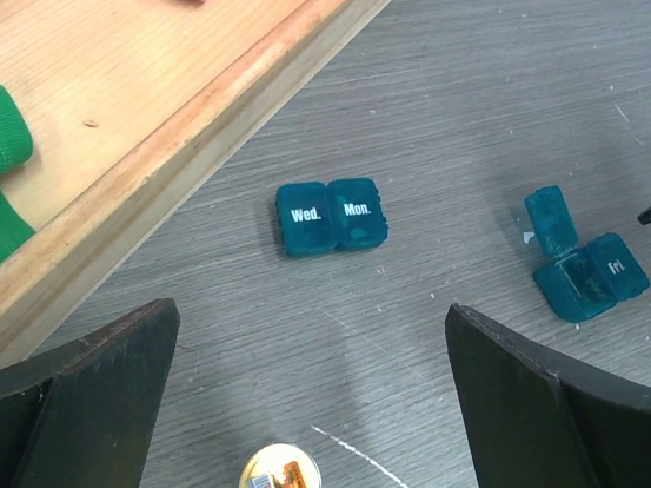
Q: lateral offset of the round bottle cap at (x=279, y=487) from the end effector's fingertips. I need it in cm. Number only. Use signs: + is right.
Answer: -1.4
